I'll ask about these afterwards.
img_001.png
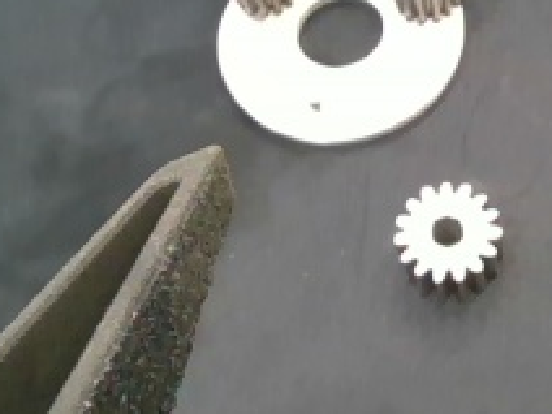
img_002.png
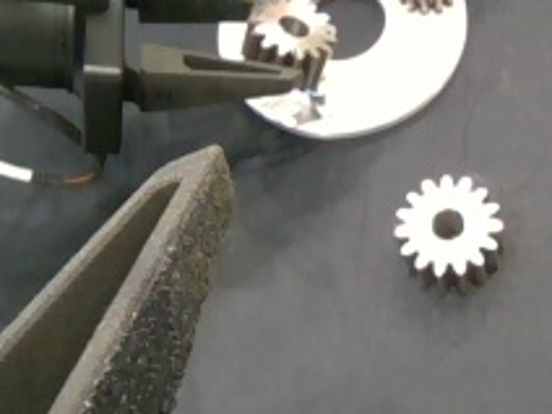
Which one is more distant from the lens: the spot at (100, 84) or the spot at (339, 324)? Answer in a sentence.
Between the spot at (100, 84) and the spot at (339, 324), the object deeper in the scene is the spot at (339, 324).
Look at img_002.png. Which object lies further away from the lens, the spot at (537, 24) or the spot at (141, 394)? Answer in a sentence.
In terms of distance to the camera, between the spot at (537, 24) and the spot at (141, 394) the larger belongs to the spot at (537, 24).
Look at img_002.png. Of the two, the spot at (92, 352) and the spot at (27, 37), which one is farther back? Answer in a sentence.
Comparing how far the spot at (92, 352) and the spot at (27, 37) are from the camera, the farther is the spot at (27, 37).
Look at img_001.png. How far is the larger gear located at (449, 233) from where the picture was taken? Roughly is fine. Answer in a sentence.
The z-distance from the camera to the larger gear located at (449, 233) is 42 cm.
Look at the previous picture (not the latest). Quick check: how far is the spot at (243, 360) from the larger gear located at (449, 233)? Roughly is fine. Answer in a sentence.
The distance separating the spot at (243, 360) and the larger gear located at (449, 233) is roughly 12 cm.
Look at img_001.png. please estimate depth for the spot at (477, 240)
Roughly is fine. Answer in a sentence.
The spot at (477, 240) sits 40 cm from the camera.
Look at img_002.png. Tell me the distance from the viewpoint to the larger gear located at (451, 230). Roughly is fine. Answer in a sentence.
The z-distance from the camera to the larger gear located at (451, 230) is 41 cm.
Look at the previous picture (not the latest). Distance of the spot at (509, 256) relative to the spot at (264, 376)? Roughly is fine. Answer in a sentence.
A straight line from the spot at (264, 376) to the spot at (509, 256) would be 13 cm long.
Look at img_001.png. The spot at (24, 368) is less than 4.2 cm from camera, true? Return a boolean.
False
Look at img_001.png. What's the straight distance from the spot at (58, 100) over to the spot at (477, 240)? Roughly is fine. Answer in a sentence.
Between the spot at (58, 100) and the spot at (477, 240), the distance is 26 cm.
